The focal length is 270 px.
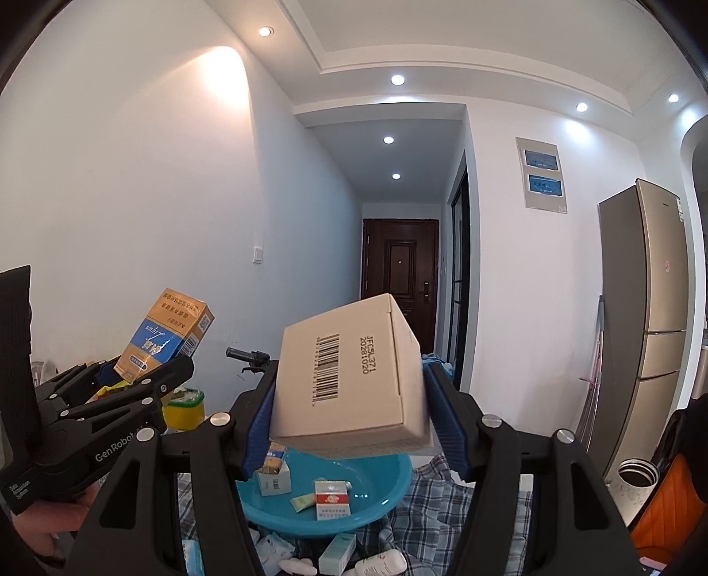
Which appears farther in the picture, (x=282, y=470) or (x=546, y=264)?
(x=546, y=264)

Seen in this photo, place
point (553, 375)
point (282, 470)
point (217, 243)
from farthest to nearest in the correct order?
1. point (553, 375)
2. point (217, 243)
3. point (282, 470)

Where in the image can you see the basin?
[390,492]

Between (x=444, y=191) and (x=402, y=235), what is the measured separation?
110.7 cm

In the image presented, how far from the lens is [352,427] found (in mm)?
70

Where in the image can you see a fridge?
(642, 319)

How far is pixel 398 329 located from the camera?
0.289 ft

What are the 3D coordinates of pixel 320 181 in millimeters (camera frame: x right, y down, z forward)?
(-298, -1068, 2370)

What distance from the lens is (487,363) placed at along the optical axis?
1.452 meters

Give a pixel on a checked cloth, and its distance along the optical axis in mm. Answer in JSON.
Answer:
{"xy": [425, 510], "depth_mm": 349}

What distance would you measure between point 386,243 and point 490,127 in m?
2.936

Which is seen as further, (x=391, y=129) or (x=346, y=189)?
(x=346, y=189)

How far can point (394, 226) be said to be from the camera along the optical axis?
4.242 meters

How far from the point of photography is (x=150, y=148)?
66.5 cm

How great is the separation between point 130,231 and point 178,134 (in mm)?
441

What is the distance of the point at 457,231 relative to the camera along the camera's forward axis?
2.847 m

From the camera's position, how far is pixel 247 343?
142.9cm

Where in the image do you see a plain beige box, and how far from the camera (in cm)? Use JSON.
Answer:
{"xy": [350, 377], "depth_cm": 8.1}

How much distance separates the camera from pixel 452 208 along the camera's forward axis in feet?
10.156

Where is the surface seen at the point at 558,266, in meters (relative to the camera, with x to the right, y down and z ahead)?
(1.268, -0.186, 1.318)

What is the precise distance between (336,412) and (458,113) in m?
2.132
